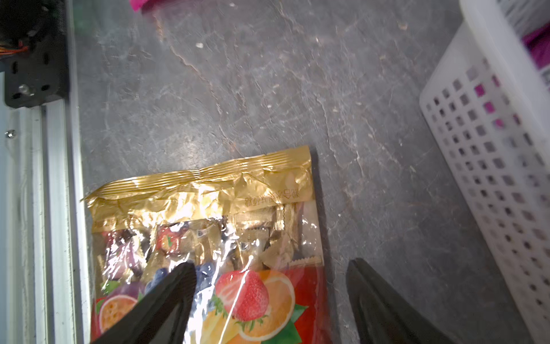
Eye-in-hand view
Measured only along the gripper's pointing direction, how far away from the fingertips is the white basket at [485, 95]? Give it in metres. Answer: Roughly 0.055m ahead of the tips.
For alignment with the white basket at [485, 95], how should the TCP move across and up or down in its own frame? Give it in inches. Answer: Move 4.8in to the right and 2.9in up.
